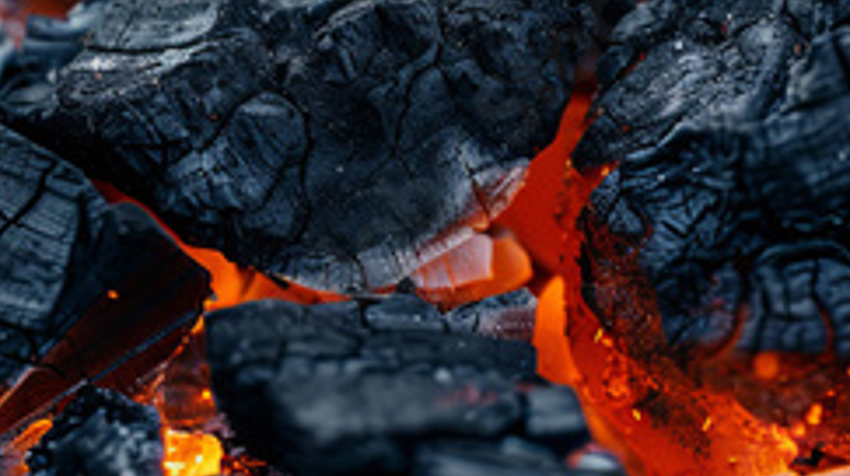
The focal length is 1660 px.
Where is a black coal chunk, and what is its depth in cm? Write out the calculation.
Location: (327, 82)
Edges: (26, 131), (578, 19)
Apparent size = sqrt((578 - 26)**2 + (131 - 19)**2) = 563 px
Actual size ~ 6.5 cm
Depth = focal length * actual size / apparent size = 1660 * 6.5 / 563 = 19.2 cm
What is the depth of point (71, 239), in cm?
18.1
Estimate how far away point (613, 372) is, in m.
0.187
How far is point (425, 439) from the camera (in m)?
0.153
